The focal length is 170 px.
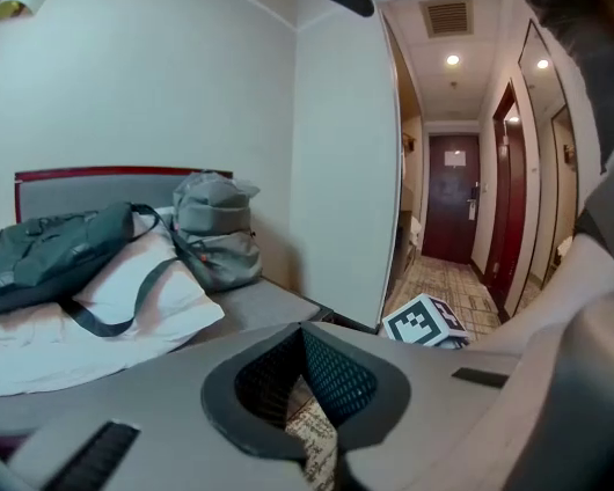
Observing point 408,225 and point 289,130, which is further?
point 408,225

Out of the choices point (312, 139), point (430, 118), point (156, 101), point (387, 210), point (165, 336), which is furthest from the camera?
point (430, 118)

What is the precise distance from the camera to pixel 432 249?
8.374 ft

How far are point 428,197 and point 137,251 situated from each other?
10.701 feet

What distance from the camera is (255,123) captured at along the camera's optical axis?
2.649 ft

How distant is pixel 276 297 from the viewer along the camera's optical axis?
0.527 meters

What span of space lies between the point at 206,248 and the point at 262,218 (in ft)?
1.816

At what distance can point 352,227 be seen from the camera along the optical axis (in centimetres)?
93.3

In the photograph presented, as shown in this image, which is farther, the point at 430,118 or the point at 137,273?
the point at 430,118

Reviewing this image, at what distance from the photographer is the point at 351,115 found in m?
0.808

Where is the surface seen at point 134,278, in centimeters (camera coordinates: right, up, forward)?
(-34.5, -7.3, 26.2)

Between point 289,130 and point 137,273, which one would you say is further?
point 289,130

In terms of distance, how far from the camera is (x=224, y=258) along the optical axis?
50.1cm

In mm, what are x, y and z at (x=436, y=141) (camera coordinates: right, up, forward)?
(2080, 1605, 2202)

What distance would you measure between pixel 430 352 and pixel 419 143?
9.014ft

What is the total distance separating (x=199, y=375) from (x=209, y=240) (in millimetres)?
476

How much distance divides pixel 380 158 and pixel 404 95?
1660mm

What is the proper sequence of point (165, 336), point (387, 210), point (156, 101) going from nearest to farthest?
1. point (165, 336)
2. point (156, 101)
3. point (387, 210)

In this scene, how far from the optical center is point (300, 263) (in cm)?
119.6

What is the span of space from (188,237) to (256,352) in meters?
0.487

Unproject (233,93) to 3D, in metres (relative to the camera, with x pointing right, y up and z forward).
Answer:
(-0.360, 0.767, 0.659)

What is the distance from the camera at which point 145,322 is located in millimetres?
242

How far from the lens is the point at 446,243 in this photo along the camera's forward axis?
7.901 ft
